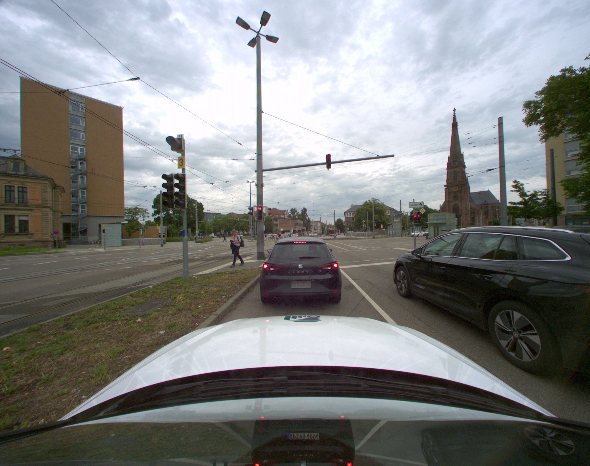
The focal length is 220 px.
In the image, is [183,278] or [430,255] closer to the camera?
[430,255]

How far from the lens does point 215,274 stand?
8291mm

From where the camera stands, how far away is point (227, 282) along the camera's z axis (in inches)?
255

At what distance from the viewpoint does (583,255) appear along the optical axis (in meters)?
2.10

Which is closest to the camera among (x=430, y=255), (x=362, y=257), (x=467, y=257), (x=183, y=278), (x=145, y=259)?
(x=467, y=257)

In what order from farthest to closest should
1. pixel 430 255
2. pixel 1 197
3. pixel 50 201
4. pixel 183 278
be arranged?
pixel 50 201
pixel 1 197
pixel 183 278
pixel 430 255

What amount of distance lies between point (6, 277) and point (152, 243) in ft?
140

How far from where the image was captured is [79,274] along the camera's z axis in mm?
10211

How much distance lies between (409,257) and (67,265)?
1902 centimetres

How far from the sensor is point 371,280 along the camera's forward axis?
7.15 metres

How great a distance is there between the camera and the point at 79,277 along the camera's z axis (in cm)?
905

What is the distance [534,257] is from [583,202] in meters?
39.0

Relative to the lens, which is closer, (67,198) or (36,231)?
(36,231)

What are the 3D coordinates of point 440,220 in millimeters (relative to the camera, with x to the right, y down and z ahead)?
(22765, -1767, 35534)

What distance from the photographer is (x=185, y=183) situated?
6973 millimetres

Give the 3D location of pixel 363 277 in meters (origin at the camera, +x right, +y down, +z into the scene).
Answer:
(2.18, 1.54, 7.50)

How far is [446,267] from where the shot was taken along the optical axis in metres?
3.81

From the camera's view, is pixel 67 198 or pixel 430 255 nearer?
pixel 430 255

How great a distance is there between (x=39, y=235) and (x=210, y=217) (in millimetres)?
29147

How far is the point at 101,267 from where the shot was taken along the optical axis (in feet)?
40.3

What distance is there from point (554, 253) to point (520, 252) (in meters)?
0.35

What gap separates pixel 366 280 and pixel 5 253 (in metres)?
40.7

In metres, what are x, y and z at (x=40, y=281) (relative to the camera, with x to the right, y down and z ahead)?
(-10.01, 1.90, 8.54)
